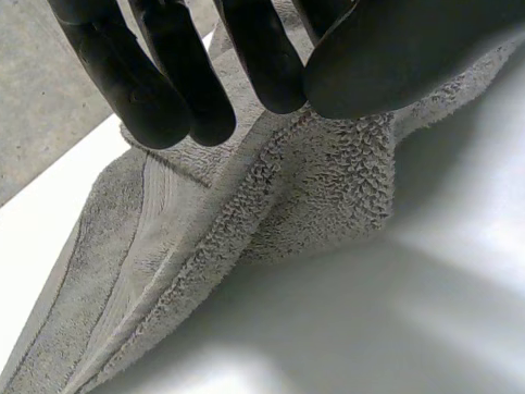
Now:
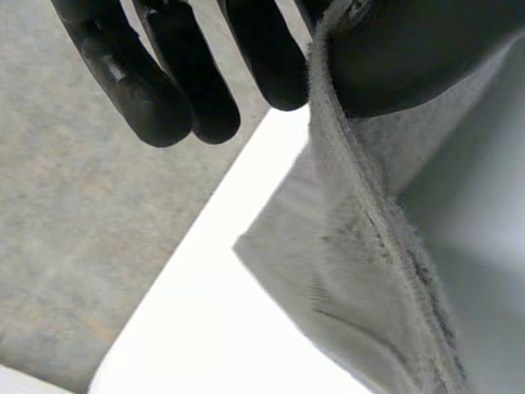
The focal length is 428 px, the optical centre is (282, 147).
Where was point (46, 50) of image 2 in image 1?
out of view
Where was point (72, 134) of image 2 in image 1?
out of view
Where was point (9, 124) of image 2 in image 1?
out of view
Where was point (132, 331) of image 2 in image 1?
out of view
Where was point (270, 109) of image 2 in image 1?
[94, 129]
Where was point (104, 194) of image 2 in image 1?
out of view
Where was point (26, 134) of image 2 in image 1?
out of view
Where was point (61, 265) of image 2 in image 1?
out of view
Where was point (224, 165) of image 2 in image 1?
[26, 177]
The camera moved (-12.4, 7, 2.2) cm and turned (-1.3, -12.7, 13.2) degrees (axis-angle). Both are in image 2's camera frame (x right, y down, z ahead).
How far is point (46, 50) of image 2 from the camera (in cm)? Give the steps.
In image 1: out of view, so can't triangulate
Depth by eye ≈ 57.1 cm
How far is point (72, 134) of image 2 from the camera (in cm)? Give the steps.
In image 1: out of view, so can't triangulate
Depth by eye ≈ 58.9 cm
